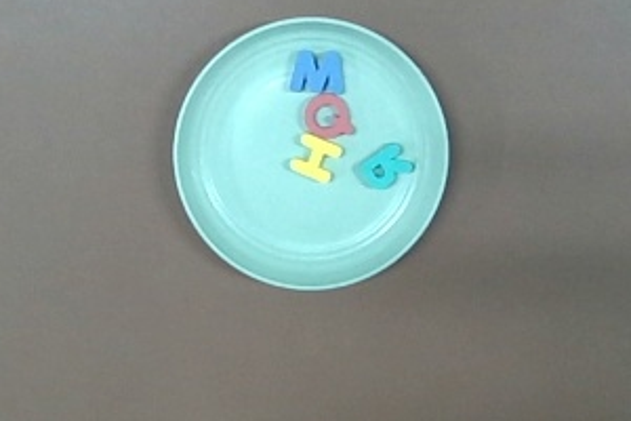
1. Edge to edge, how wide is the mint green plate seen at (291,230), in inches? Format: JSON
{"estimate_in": 7.8}
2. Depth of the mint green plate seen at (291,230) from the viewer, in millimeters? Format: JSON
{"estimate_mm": 625}
